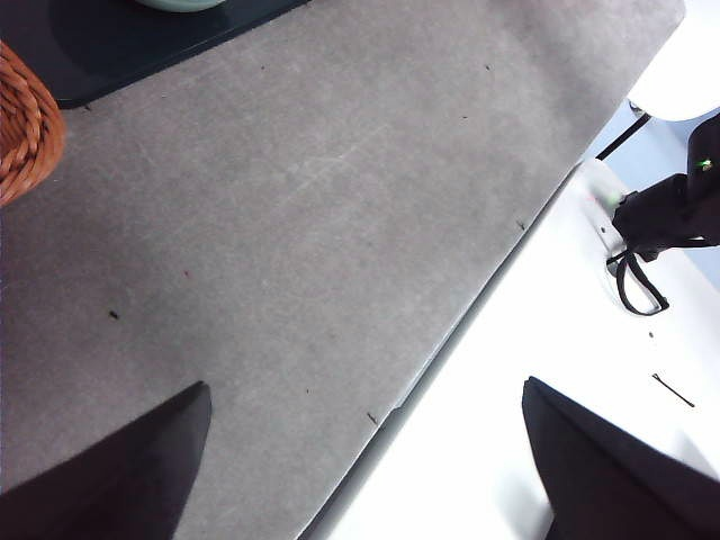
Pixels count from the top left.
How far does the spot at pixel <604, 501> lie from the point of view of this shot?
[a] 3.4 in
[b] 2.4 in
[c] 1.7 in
a
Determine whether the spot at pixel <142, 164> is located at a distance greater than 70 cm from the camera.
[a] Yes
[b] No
b
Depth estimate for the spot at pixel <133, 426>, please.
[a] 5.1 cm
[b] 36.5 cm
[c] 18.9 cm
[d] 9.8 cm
d
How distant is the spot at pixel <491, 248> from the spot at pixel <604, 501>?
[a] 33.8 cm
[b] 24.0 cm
a
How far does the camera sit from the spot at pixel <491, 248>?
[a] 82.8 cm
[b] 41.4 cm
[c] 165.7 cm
b
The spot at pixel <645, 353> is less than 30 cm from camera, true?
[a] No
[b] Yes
a
